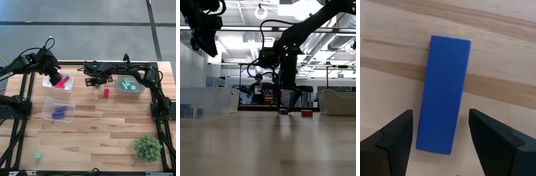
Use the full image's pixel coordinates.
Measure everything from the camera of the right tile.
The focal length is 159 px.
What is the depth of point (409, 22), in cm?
10.7
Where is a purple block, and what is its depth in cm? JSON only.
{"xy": [443, 94], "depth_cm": 10.0}
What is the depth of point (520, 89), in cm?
11.3
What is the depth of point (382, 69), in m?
0.113
